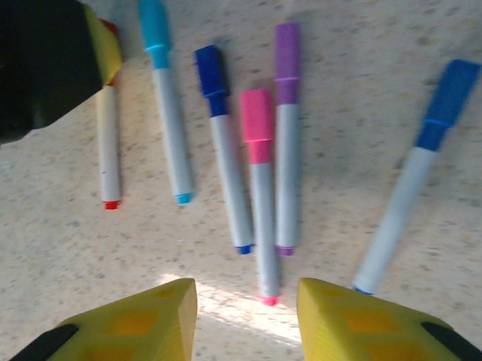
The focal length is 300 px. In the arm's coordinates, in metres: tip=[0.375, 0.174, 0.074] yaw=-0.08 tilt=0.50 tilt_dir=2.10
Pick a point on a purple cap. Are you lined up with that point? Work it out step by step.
Purple cap: pixel (287, 78)
Where the gripper would land: (278, 248)
Gap right in the picture: about 0.006 m
Gap up in the picture: about 0.079 m
Picture right, in the arm's axes = (cos(yaw), sin(yaw)) = (cos(-0.08), sin(-0.08)) = (0.997, -0.080)
Picture up, in the arm's axes = (-sin(yaw), cos(yaw)) = (0.080, 0.997)
Move = gap right * picture right + gap up * picture up = 0.006 * (0.997, -0.080) + 0.079 * (0.080, 0.997) = (0.012, 0.078) m
New position = tip + move = (0.375, 0.174) + (0.012, 0.078) = (0.387, 0.252) m
Length of the move = sqrt(0.012^2 + 0.078^2) = 0.079 m
Lined up (within 0.02 m)? 0.079 >= 0.02, so no
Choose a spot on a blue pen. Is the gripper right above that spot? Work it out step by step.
Blue pen: pixel (154, 24)
Where the gripper would land: (278, 248)
Gap right in the picture: about -0.061 m
Gap up in the picture: about 0.113 m
Picture right, in the arm's axes = (cos(yaw), sin(yaw)) = (cos(-0.08), sin(-0.08)) = (0.997, -0.080)
Picture up, in the arm's axes = (-sin(yaw), cos(yaw)) = (0.080, 0.997)
Move = gap right * picture right + gap up * picture up = -0.061 * (0.997, -0.080) + 0.113 * (0.080, 0.997) = (-0.052, 0.118) m
New position = tip + move = (0.375, 0.174) + (-0.052, 0.118) = (0.323, 0.292) m
Length of the move = sqrt((-0.052)^2 + 0.118^2) = 0.129 m
Lined up (within 0.02 m)? 0.129 >= 0.02, so no
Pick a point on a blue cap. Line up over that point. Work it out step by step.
Blue cap: pixel (457, 82)
Where the gripper would land: (278, 248)
Gap right in the picture: about 0.072 m
Gap up in the picture: about 0.070 m
Picture right, in the arm's axes = (cos(yaw), sin(yaw)) = (cos(-0.08), sin(-0.08)) = (0.997, -0.080)
Picture up, in the arm's axes = (-sin(yaw), cos(yaw)) = (0.080, 0.997)
Move = gap right * picture right + gap up * picture up = 0.072 * (0.997, -0.080) + 0.070 * (0.080, 0.997) = (0.077, 0.064) m
New position = tip + move = (0.375, 0.174) + (0.077, 0.064) = (0.452, 0.238) m
Length of the move = sqrt(0.077^2 + 0.064^2) = 0.100 m
Lined up before the move (within 0.02 m)? 0.100 >= 0.02, so no
